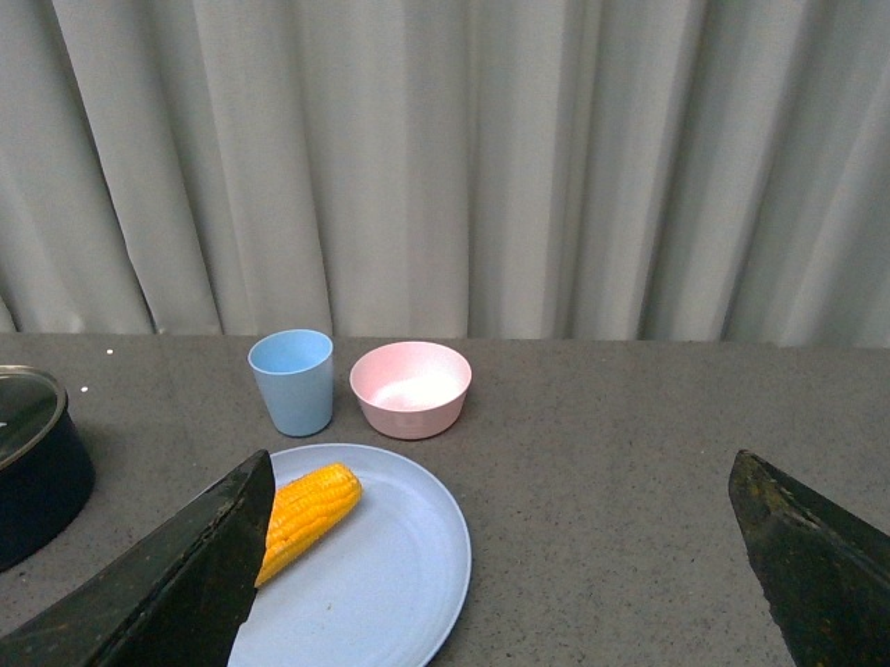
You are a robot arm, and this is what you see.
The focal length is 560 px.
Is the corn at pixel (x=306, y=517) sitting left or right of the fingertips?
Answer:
Left.
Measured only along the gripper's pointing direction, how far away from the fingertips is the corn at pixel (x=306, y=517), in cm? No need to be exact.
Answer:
20 cm.
